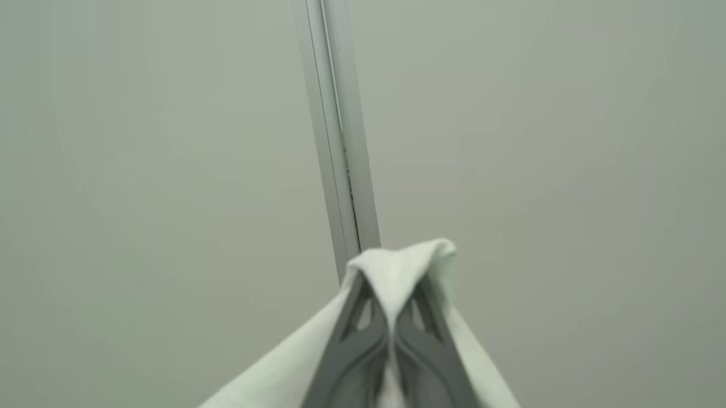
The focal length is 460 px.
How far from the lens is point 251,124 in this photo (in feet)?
2.26

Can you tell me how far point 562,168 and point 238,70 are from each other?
475mm

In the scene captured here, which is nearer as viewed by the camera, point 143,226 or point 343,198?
point 343,198

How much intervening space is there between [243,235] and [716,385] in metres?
0.71

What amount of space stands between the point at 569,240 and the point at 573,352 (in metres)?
0.16

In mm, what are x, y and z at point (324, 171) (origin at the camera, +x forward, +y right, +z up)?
(670, -54, 46)

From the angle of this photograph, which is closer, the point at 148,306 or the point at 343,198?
the point at 343,198

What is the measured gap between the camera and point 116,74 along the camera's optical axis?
726 mm

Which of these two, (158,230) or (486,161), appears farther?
(158,230)

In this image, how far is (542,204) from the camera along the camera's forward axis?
60.4 centimetres

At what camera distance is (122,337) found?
0.76m

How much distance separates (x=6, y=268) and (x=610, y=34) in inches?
39.18

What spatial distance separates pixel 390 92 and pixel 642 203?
1.212 ft

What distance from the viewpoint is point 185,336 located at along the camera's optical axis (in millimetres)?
731

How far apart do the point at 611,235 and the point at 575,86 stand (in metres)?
0.20

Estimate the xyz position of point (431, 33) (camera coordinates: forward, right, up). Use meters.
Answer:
(0.628, 0.092, 0.229)

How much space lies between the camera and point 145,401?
0.75 m

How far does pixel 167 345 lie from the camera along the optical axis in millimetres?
738

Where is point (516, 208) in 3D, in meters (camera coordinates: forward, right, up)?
(0.612, 0.210, -0.005)

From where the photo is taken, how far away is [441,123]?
63.1 centimetres

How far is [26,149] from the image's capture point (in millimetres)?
765
